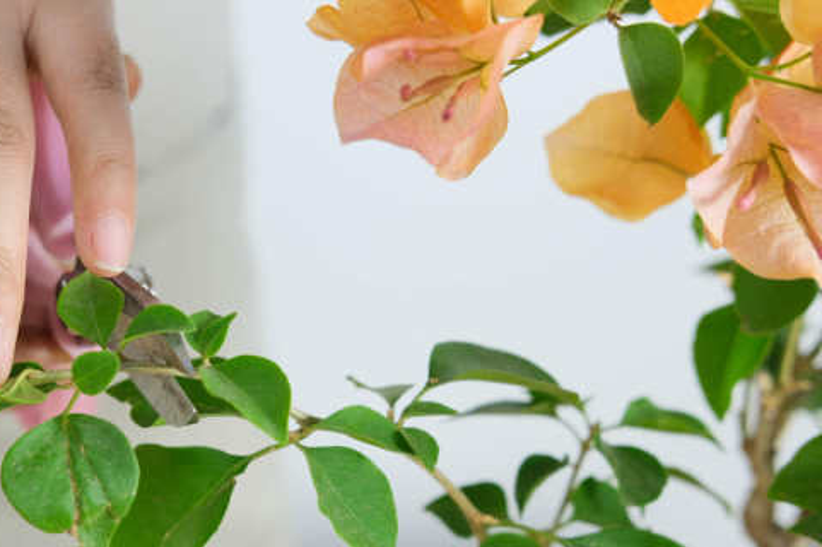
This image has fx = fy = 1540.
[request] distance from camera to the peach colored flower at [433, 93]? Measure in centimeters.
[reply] 29.5 centimeters
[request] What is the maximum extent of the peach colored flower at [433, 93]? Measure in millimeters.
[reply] 41 millimeters
